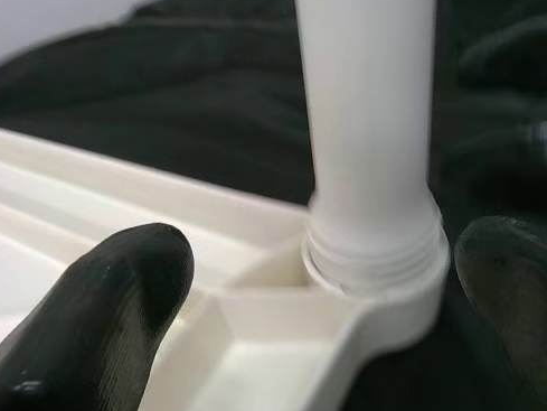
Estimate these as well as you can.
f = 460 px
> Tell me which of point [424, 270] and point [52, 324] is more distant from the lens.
Point [424, 270].
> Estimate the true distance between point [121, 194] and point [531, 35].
Roughly 21.2 cm.
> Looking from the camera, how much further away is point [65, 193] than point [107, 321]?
Roughly 20.6 cm.
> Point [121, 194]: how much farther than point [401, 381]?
Roughly 8.9 cm.
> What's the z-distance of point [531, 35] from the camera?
Roughly 18.1 cm.
